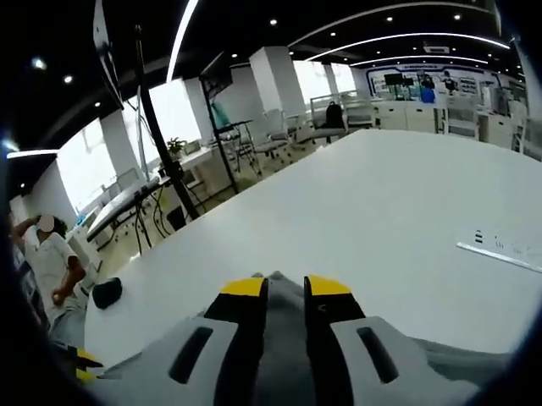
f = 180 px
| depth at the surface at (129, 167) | 10 ft |
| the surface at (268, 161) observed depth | 11 ft |
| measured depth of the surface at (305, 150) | 11 ft |
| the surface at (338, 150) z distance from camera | 2 ft |
